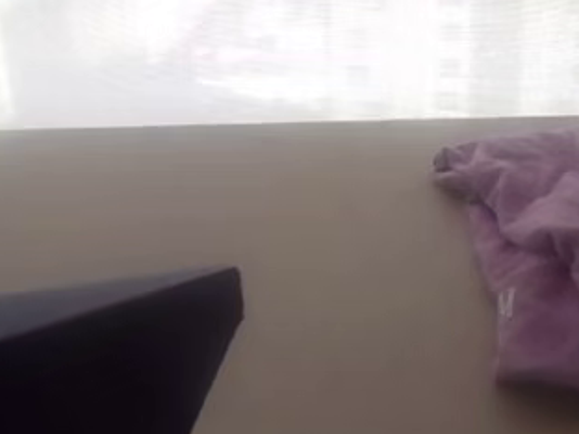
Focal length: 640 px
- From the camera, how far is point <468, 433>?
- 244 millimetres.
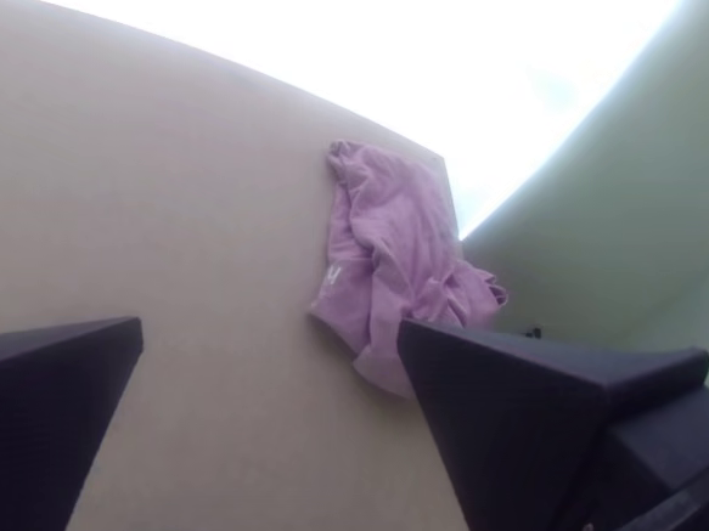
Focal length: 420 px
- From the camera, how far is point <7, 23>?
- 322 millimetres.
